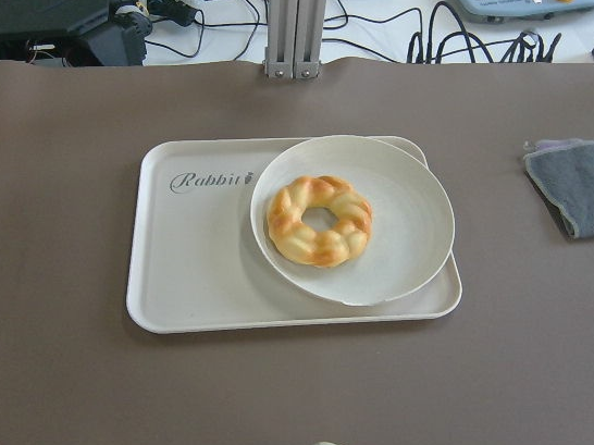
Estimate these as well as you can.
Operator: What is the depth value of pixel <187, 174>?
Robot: 539mm
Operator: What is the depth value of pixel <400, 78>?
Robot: 646mm
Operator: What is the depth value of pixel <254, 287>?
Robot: 469mm
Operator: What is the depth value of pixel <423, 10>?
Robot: 897mm
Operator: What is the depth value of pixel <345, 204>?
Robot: 495mm
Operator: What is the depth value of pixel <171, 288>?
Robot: 463mm
